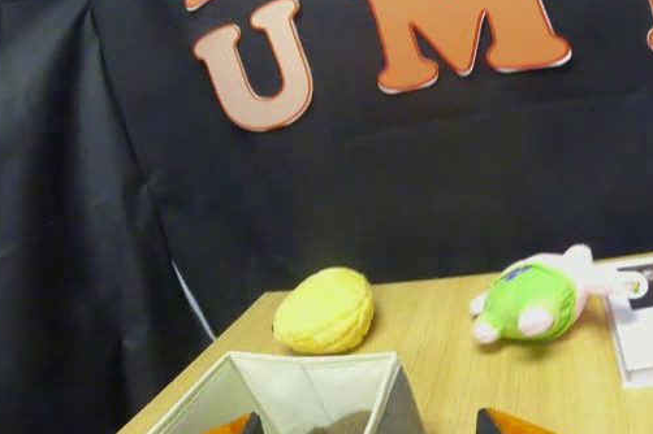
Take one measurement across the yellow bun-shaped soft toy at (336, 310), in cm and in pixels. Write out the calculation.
True size ≈ 14.8 cm
Edges: (277, 310), (373, 310)
Apparent size = 373 - 277 = 96 px
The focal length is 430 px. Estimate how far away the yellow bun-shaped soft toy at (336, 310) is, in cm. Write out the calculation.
Depth = focal length · true size / apparent size = 430 · 14.8 / 96 = 66.3 cm
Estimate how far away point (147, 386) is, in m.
0.937
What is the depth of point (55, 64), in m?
0.834
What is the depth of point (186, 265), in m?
1.092
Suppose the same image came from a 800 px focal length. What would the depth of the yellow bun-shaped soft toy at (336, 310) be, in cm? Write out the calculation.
Depth = focal length · true size / apparent size = 800 · 14.8 / 96 = 123.3 cm
